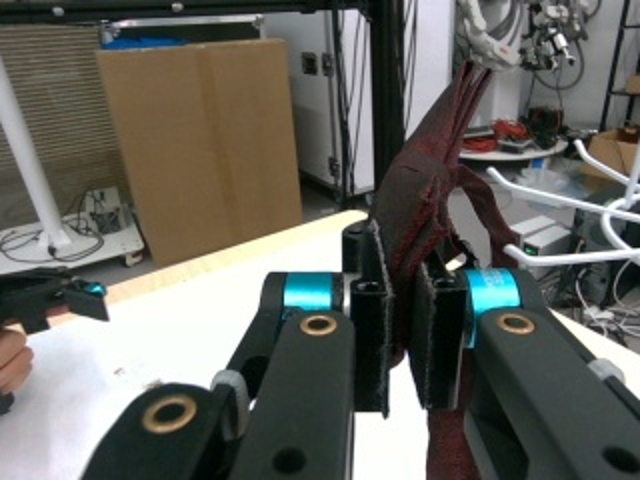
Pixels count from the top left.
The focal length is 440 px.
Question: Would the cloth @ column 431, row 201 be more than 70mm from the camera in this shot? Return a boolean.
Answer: true

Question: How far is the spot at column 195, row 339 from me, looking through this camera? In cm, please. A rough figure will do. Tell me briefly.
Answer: Looking through the camera, the spot at column 195, row 339 is about 47cm away.

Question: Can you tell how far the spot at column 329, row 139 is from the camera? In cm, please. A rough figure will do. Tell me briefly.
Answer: The spot at column 329, row 139 is at a depth of 239cm.

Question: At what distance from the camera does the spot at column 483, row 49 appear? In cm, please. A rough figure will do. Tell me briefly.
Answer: The z-distance from the camera to the spot at column 483, row 49 is 265cm.

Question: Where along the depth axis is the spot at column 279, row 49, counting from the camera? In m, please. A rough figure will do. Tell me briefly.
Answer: The spot at column 279, row 49 is at a depth of 1.95m.

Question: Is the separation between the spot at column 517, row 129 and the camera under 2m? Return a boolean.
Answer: false

